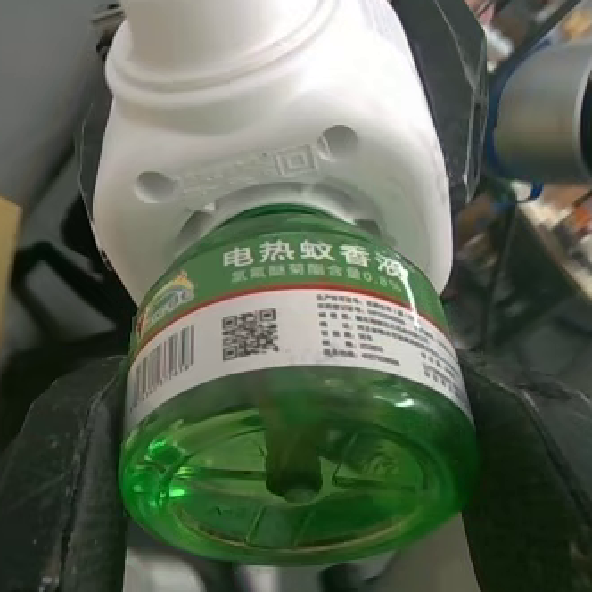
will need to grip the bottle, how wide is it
Width-wise, the bottle comes in at 1.5 in.
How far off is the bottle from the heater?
The distance of the heater from the bottle is about 1.7 in.
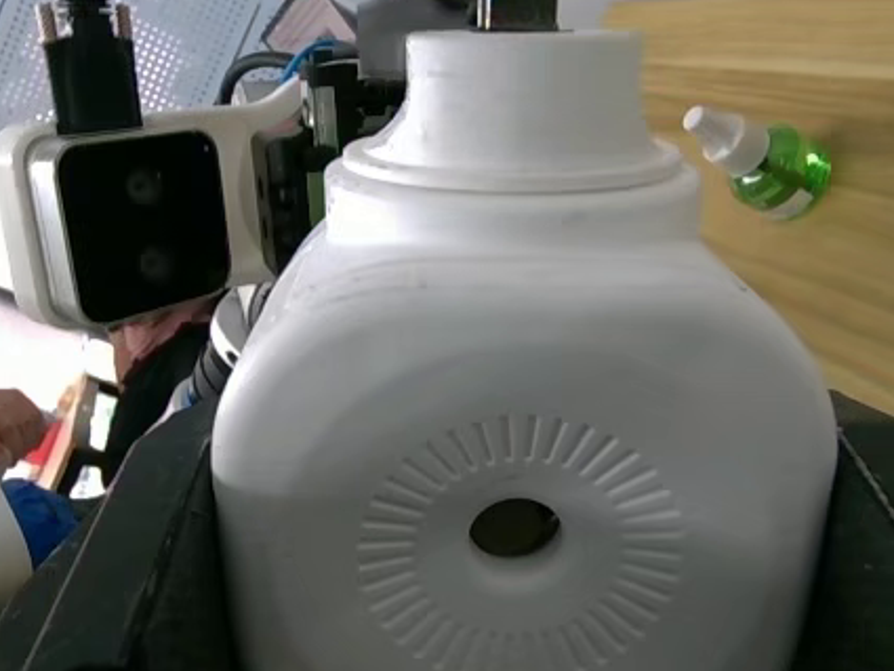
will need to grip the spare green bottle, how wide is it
Width-wise, the spare green bottle comes in at 1.4 in.
